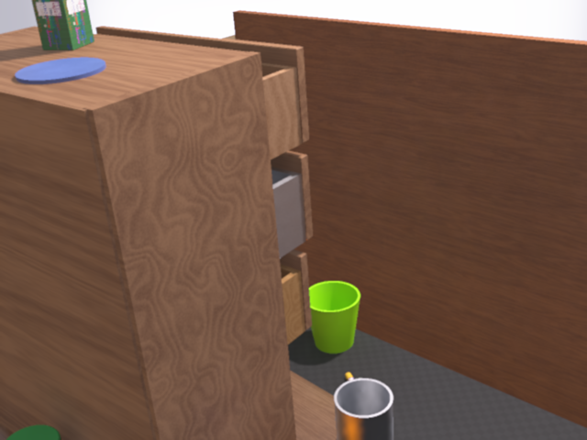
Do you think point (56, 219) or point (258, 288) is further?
point (258, 288)

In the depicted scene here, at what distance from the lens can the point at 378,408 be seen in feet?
2.976

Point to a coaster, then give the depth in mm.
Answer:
(60, 71), 692 mm

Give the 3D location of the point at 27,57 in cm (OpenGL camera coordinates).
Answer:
(-29.2, 17.9, -78.0)

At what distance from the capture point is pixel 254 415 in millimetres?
854

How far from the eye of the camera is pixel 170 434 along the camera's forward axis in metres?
0.741

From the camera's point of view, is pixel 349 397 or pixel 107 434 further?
pixel 349 397

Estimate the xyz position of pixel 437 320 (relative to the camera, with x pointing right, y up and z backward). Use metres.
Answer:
(0.271, -0.188, -1.333)

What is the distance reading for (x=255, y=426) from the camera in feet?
2.823

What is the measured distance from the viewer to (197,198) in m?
0.693

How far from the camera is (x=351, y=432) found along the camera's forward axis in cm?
85.0

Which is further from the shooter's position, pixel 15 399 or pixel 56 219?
pixel 15 399

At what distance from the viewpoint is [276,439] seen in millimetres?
904

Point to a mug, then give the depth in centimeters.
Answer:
(364,403), 91.2 centimeters

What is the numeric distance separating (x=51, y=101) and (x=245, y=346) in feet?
1.148

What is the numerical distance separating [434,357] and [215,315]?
2.416 feet

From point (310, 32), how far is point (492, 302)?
22.72 inches

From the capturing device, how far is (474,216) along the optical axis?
1.189 m

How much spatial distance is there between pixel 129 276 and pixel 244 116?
0.650 feet
